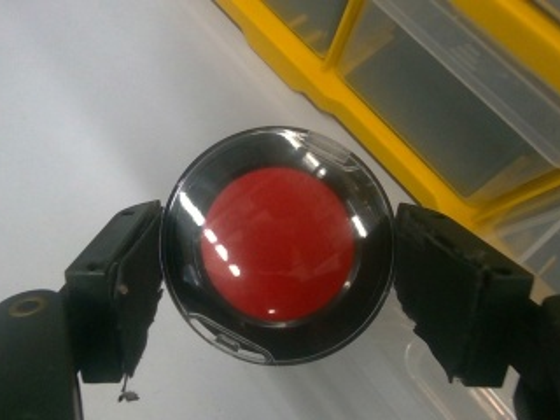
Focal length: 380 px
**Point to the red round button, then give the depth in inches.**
column 277, row 244, 3 inches

